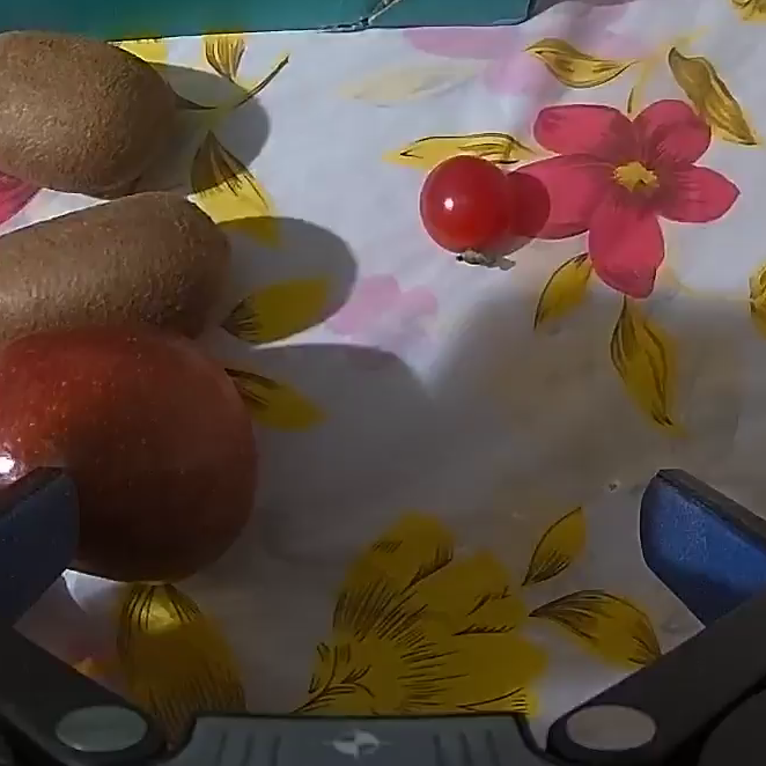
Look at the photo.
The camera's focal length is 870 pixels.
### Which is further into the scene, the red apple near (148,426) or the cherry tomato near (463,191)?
the cherry tomato

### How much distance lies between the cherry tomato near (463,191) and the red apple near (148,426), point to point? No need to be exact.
approx. 11 centimetres

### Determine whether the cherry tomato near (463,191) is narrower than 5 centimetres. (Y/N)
Y

